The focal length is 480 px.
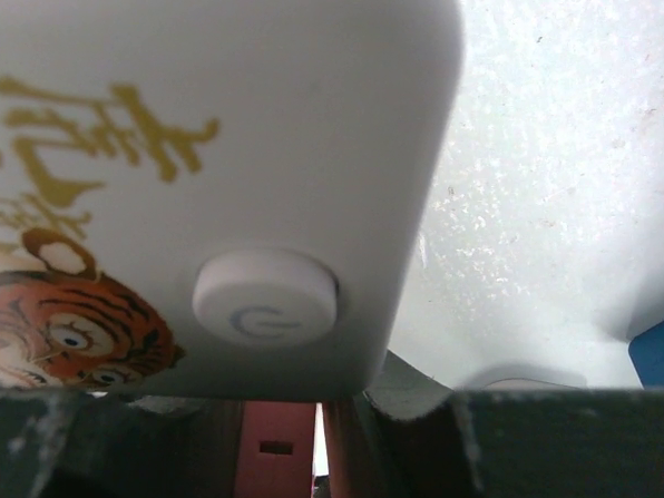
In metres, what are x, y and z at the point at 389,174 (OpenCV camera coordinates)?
(0.005, -0.006, 0.041)

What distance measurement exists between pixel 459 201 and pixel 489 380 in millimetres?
136

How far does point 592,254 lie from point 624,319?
0.05m

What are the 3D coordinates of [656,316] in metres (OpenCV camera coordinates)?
(0.130, 0.027, 0.205)

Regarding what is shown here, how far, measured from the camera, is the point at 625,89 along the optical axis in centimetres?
12.4

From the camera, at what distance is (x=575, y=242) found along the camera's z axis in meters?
0.17

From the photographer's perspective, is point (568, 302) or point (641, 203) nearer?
point (641, 203)

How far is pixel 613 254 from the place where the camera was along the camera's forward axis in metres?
0.17

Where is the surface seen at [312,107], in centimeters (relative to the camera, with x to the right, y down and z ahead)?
(-0.2, -1.1, 3.6)

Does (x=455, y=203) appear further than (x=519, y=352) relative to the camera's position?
No

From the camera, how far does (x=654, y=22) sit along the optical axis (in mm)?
112

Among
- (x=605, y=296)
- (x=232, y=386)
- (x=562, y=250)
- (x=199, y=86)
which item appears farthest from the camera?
(x=605, y=296)

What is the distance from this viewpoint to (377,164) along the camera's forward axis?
0.04 metres

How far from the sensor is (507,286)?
0.621ft

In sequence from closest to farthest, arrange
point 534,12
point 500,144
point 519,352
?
point 534,12
point 500,144
point 519,352

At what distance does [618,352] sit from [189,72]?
0.25m

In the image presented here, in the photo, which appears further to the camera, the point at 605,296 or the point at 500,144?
the point at 605,296

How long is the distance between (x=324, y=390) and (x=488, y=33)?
8.9 centimetres

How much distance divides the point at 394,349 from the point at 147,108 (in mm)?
208

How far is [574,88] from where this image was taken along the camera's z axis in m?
0.12

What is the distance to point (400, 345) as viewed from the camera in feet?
0.74

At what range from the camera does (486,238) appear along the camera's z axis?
0.17 meters

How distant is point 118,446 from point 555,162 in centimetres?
13.8
